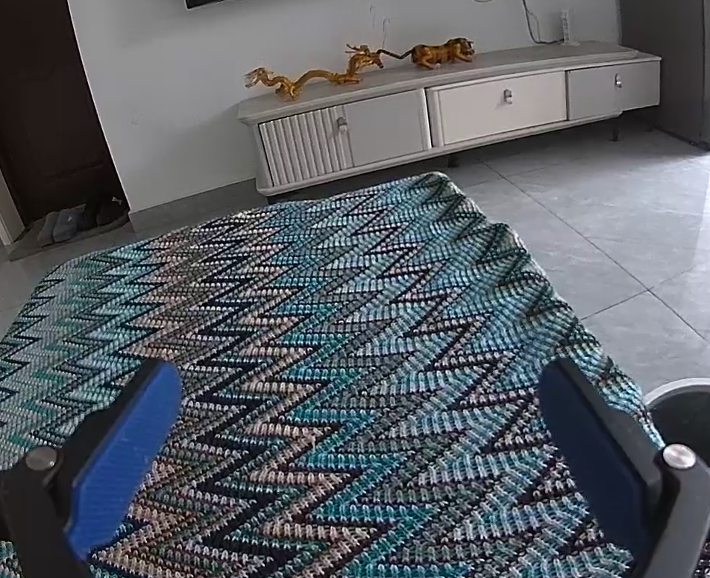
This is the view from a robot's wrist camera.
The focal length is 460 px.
Query: Find out if pixel 699,67 is farther than 0.6m from the camera
(A) No
(B) Yes
Result: B
Query: Checking: how far is the blue zigzag knitted cloth @ 336,370 from my camera right now?
(A) 0.48m
(B) 0.69m
(C) 0.23m
(D) 0.33m
Result: D
Query: What's farther from the viewpoint: pixel 523,42 or pixel 557,230?
(A) pixel 557,230
(B) pixel 523,42
Result: B
